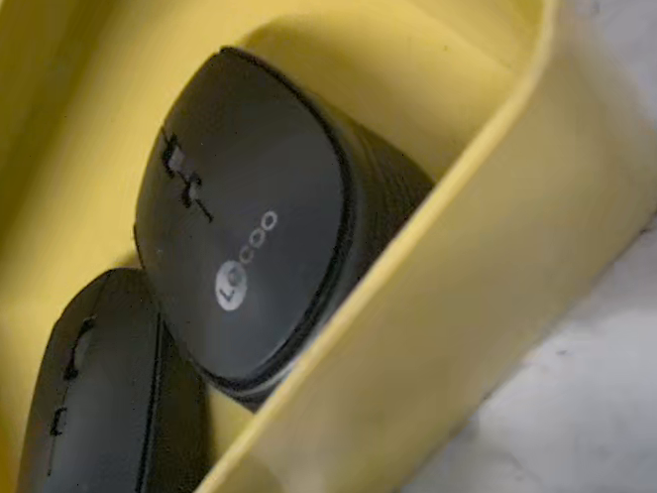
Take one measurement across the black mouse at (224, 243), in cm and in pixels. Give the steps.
True span: about 5.4 cm
Edge pixels: (165, 319), (332, 106)
Span in the image = sqrt((332 - 165)^2 + (319 - 106)^2) = 271 px
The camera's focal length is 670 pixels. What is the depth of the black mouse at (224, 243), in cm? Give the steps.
Depth = focal length * true span / span in the image = 670 * 5.4 / 271 = 13.4 cm
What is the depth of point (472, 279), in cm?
9.0
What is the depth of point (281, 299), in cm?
12.1
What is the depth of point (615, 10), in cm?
11.9
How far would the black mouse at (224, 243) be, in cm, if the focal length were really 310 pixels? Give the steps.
Depth = focal length * true span / span in the image = 310 * 5.4 / 271 = 6.2 cm
